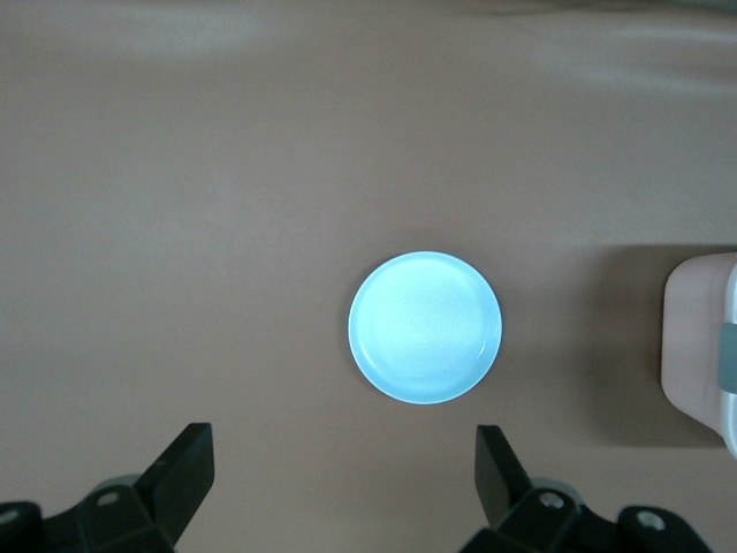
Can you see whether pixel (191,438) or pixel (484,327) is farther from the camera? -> pixel (484,327)
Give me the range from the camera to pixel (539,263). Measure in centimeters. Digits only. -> 55.9
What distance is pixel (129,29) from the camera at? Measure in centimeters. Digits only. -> 54.6
